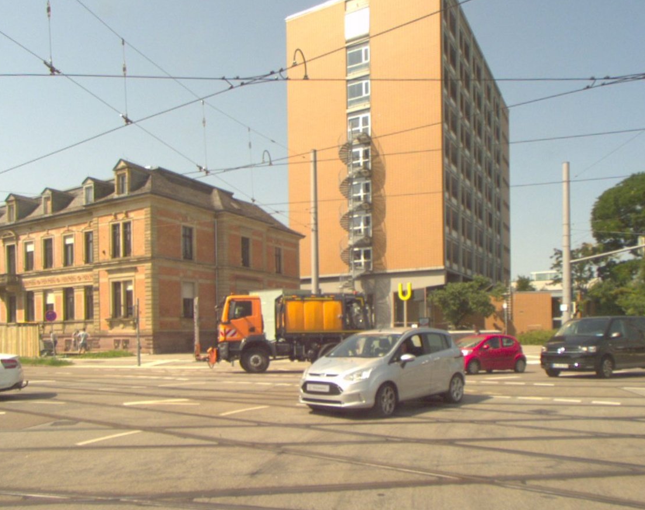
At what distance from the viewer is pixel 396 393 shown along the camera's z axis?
30.5ft

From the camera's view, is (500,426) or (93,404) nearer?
(500,426)

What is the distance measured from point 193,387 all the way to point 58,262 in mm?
31872

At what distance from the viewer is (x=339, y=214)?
60.9 metres

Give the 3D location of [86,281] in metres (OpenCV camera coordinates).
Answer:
(-18.27, 1.99, 39.84)

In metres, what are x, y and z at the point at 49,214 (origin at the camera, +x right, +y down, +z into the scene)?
(-22.20, -3.21, 42.55)

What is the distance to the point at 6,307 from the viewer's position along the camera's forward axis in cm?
4464

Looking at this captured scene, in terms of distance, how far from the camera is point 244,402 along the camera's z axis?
39.0 ft

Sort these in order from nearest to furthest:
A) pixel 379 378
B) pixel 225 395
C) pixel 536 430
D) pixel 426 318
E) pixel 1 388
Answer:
pixel 536 430
pixel 379 378
pixel 1 388
pixel 225 395
pixel 426 318

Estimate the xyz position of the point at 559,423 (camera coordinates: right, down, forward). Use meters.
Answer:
(3.92, 2.81, 8.82)

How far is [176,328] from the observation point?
121ft

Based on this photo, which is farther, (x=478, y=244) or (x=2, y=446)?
(x=478, y=244)

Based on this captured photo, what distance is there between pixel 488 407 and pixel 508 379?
20.4 ft

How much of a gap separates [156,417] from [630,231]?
70.3m

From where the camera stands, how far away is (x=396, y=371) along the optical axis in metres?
9.46

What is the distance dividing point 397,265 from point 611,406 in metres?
46.5

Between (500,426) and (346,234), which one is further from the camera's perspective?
(346,234)

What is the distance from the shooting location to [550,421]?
355 inches

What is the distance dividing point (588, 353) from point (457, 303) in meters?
36.2

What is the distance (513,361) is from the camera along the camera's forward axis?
19390 mm

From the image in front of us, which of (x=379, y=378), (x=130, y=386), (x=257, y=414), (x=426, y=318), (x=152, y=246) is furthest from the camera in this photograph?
(x=426, y=318)

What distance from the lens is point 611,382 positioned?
14.9 m

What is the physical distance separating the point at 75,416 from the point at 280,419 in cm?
425
